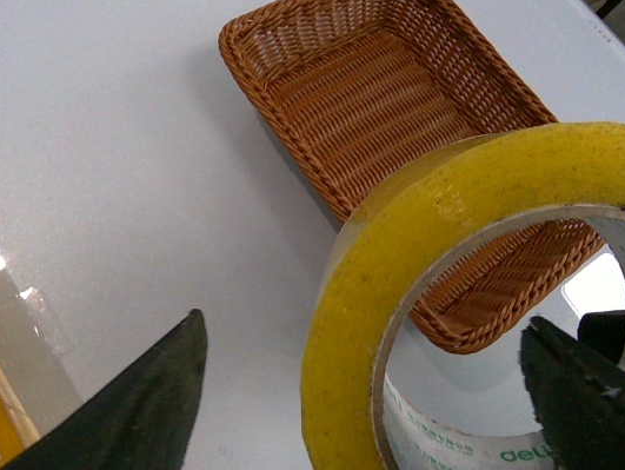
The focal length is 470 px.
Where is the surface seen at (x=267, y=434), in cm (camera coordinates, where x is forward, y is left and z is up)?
(35.6, 3.4, -15.1)

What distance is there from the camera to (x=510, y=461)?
12.8cm

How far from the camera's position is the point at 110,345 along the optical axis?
1.177ft

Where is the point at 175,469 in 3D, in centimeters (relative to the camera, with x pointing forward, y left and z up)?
(8.7, 2.5, -4.3)

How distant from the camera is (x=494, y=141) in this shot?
0.089m

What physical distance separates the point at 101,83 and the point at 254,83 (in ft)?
0.543

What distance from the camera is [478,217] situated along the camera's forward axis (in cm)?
8.9

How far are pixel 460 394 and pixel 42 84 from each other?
1.535ft

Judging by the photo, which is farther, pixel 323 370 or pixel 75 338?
pixel 75 338

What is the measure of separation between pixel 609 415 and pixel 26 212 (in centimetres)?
42.5

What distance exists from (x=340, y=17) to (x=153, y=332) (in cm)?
35.0

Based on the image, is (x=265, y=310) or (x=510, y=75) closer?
(x=265, y=310)

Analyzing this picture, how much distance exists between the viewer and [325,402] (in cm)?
9.6

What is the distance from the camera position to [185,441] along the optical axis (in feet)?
0.295

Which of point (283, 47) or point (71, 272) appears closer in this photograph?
point (71, 272)

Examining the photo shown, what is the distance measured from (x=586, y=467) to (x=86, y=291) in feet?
1.210

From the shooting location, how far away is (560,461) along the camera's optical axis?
8.7 cm

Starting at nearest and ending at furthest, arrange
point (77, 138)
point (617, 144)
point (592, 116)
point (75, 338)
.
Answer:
point (617, 144) → point (75, 338) → point (77, 138) → point (592, 116)

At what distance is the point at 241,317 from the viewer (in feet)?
1.269

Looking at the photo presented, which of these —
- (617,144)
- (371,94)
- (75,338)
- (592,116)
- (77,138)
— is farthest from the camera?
(592,116)

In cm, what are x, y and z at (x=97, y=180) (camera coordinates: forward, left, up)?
(41.1, 18.9, 4.7)

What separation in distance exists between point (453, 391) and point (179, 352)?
0.353m

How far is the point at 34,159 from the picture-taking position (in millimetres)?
407
